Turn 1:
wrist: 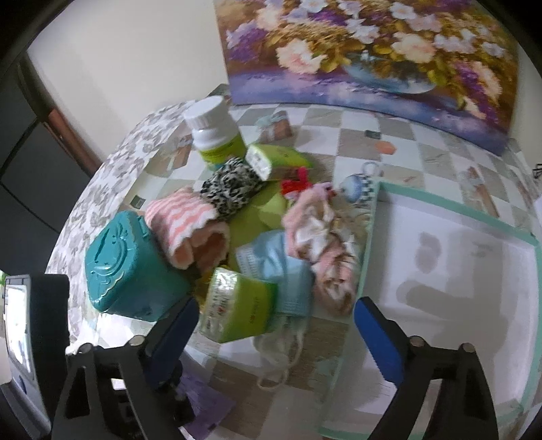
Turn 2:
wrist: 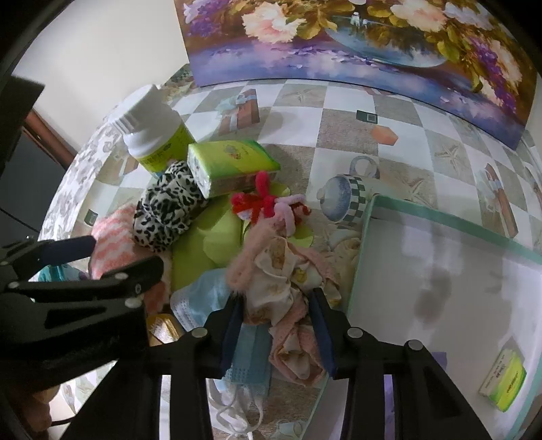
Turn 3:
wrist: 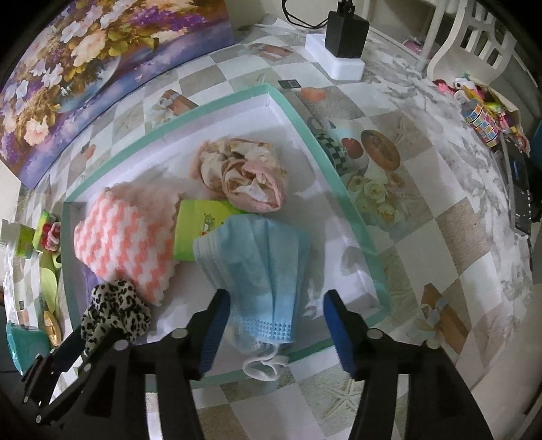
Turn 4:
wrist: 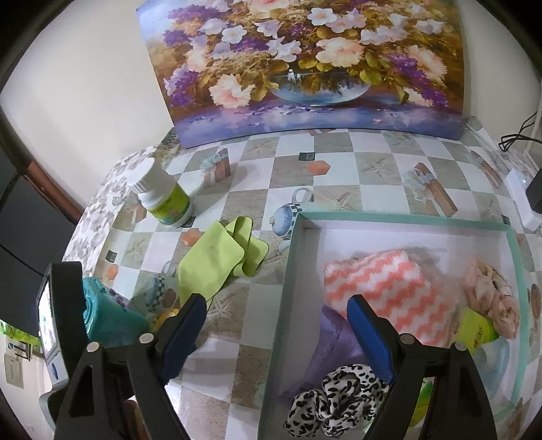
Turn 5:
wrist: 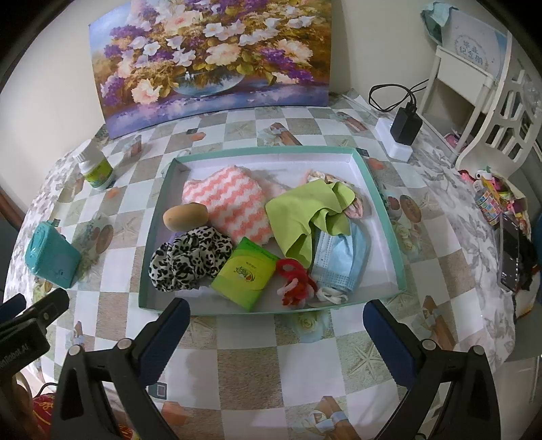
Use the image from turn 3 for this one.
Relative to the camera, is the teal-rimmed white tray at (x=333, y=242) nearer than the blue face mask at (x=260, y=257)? no
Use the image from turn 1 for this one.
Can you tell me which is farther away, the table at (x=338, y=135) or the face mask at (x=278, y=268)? the table
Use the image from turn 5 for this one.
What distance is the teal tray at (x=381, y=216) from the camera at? approximately 0.245 meters
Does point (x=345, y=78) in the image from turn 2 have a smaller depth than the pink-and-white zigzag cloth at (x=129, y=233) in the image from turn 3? no
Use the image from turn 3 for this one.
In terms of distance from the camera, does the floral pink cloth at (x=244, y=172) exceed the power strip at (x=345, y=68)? no
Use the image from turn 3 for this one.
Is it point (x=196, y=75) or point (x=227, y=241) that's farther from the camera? point (x=196, y=75)
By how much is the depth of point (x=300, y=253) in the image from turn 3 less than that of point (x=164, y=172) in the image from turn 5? 0.183 meters
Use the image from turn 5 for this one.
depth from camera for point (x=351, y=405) approximately 0.152 meters
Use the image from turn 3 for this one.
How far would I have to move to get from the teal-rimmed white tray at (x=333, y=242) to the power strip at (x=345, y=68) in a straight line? approximately 0.233 meters
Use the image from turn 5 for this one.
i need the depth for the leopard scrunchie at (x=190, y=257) approximately 0.189 meters
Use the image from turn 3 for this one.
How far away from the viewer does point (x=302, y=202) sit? approximately 0.167 meters
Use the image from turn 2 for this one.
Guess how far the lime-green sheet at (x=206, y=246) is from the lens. approximately 0.150 meters
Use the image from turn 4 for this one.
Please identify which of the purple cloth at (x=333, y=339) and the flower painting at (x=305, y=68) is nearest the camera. the purple cloth
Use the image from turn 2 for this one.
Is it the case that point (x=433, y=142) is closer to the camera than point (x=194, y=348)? no
